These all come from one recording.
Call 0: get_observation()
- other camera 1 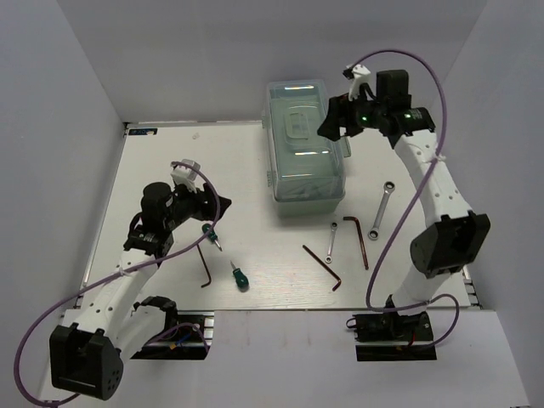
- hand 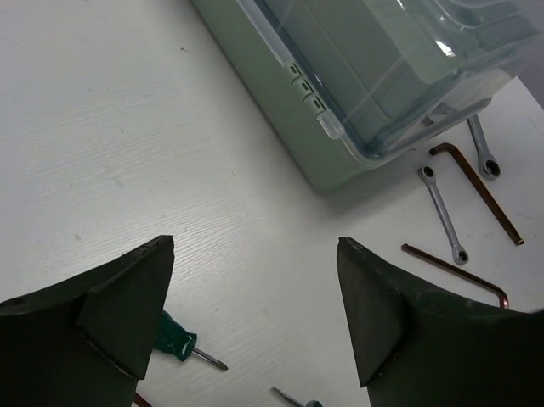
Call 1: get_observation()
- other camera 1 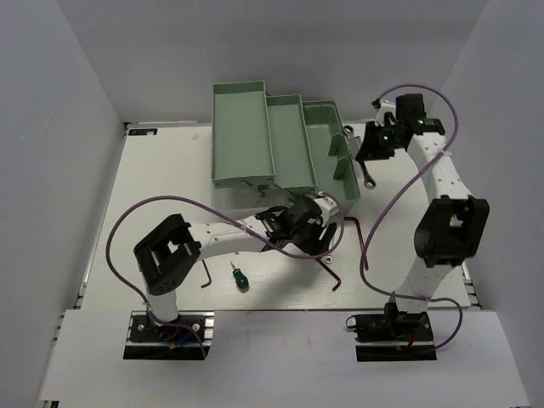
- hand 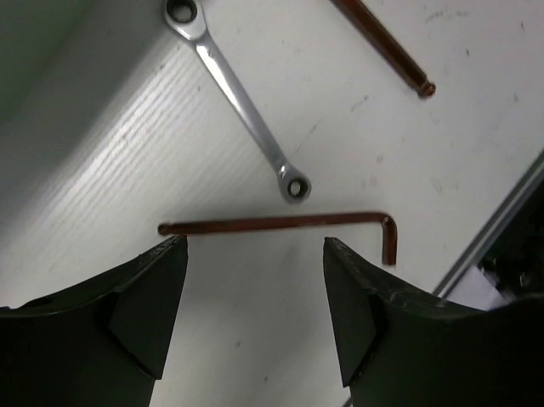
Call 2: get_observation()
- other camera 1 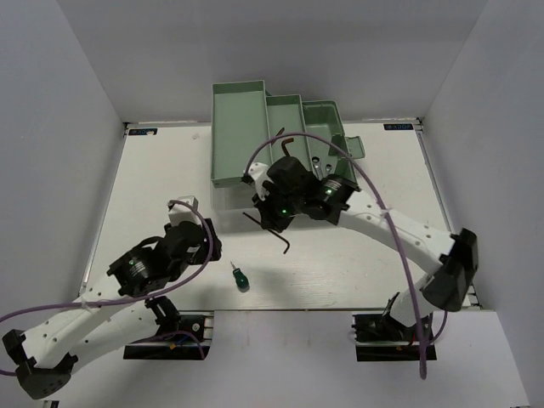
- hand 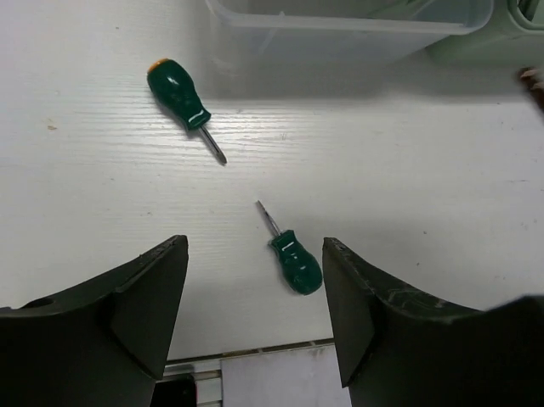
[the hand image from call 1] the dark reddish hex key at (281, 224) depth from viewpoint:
213 millimetres.
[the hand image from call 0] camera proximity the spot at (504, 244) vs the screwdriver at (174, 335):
The screwdriver at (174, 335).
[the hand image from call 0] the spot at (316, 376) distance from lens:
321 millimetres.
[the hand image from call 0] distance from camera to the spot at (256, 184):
375 millimetres.
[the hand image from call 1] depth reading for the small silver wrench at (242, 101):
199 millimetres.
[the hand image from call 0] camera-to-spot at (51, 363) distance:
68 millimetres.
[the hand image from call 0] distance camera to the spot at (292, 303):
340 millimetres.
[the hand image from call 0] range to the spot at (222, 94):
405 millimetres.
